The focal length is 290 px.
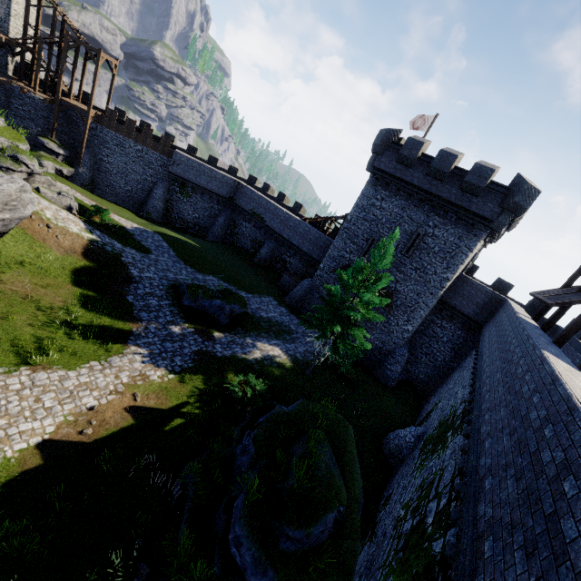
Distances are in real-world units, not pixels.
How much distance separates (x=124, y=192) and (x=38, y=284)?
25.3 m

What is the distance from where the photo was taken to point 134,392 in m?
12.9

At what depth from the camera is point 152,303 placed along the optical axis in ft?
60.1

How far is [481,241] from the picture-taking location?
20.4m

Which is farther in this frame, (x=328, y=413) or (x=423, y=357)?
(x=423, y=357)

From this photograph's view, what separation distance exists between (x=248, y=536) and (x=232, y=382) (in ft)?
23.7

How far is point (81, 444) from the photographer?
1029 centimetres

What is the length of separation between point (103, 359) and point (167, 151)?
29321mm

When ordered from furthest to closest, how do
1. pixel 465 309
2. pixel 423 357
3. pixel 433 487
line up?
1. pixel 423 357
2. pixel 465 309
3. pixel 433 487

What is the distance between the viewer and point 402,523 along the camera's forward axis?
9.55 m

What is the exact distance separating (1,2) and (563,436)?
5071 centimetres

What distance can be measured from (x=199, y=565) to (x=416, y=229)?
73.9 feet

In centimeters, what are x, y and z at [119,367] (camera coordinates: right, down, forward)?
(-796, 357, 1351)

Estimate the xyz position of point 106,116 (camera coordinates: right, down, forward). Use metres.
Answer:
(-20.53, -19.41, 32.44)

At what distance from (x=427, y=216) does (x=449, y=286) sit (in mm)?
6064

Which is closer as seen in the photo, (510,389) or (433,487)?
(510,389)

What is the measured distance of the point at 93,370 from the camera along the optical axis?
1279 centimetres

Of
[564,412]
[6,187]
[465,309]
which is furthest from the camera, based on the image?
[465,309]

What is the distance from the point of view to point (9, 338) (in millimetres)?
12109

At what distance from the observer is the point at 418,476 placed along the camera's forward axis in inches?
463

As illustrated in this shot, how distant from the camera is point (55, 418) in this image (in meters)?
10.5

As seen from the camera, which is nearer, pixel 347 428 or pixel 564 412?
pixel 564 412

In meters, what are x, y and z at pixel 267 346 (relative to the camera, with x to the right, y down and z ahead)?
(-1.62, 3.92, 20.38)
